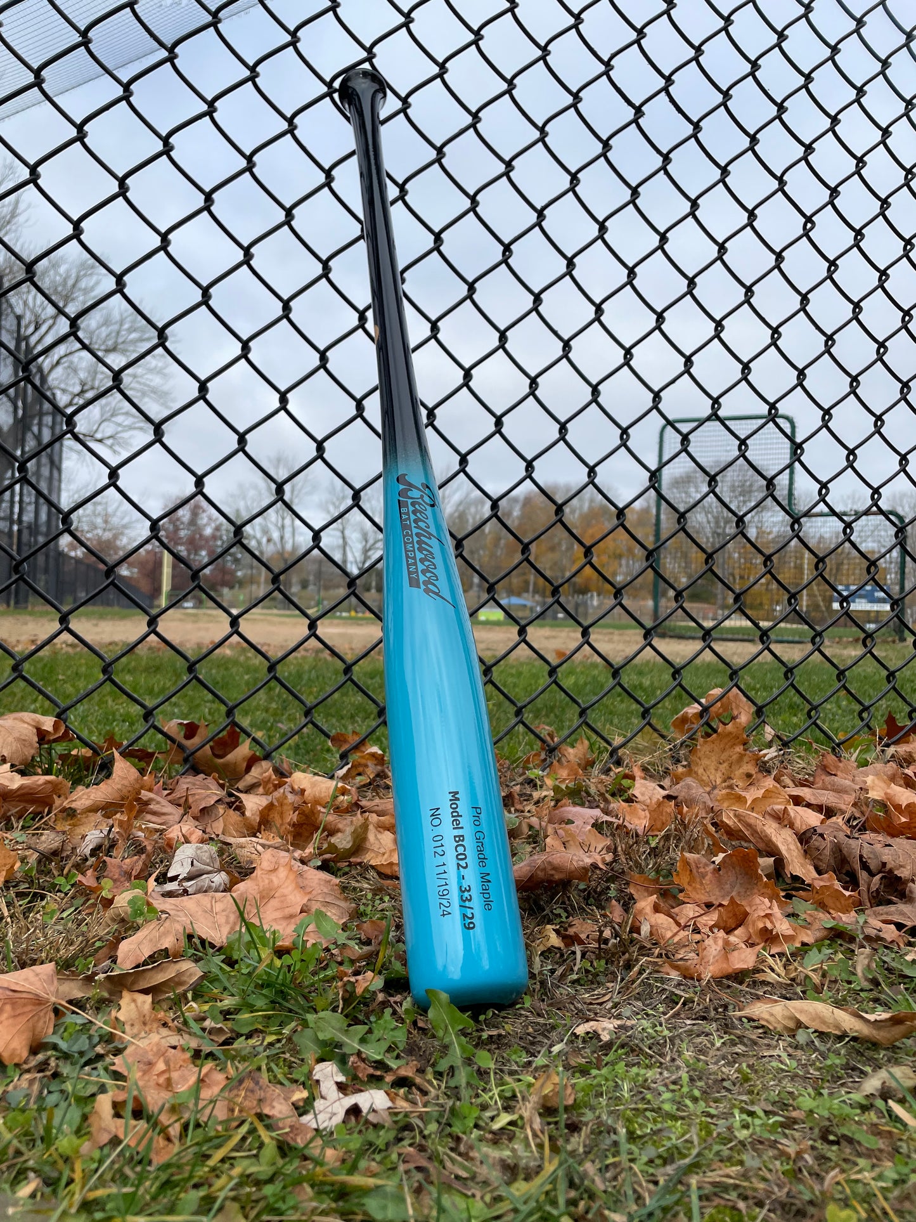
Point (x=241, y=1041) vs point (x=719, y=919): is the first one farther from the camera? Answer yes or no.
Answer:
no
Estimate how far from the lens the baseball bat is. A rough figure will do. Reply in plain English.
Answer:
Somewhere near 93 centimeters.
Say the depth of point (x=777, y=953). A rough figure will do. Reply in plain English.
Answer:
I'd estimate 95 centimeters.
